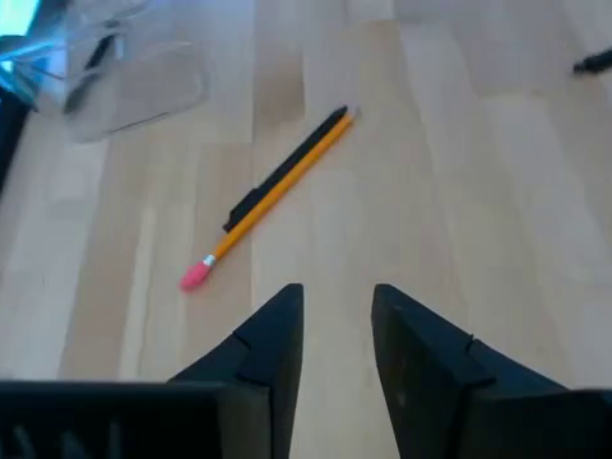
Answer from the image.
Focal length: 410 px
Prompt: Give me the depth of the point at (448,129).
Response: ~12.8 in

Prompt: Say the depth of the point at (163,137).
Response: ~14.8 in

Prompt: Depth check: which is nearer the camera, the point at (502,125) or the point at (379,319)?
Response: the point at (379,319)

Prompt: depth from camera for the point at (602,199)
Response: ~10.9 in

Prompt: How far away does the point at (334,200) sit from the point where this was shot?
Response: ~12.3 in

